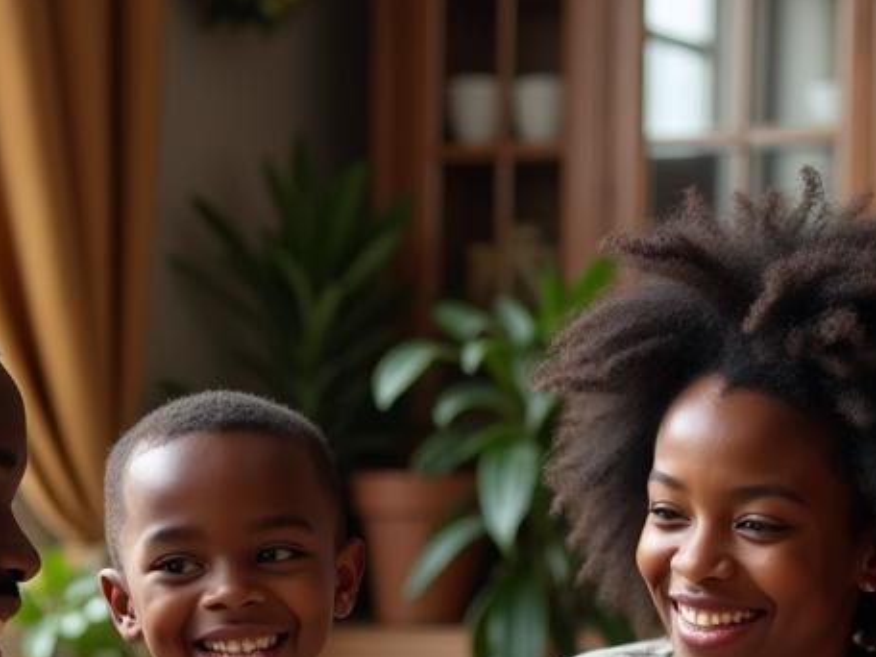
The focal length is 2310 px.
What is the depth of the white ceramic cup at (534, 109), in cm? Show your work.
Edges: (537, 73), (537, 145)
Actual size ≈ 14.8 cm
Apparent size = 145 − 73 = 72 px
Depth = focal length × actual size ÷ apparent size = 2310 × 14.8 ÷ 72 = 474.8 cm
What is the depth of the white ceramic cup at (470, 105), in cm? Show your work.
Edges: (473, 73), (473, 146)
Actual size ≈ 15.1 cm
Apparent size = 146 − 73 = 73 px
Depth = focal length × actual size ÷ apparent size = 2310 × 15.1 ÷ 73 = 477.8 cm
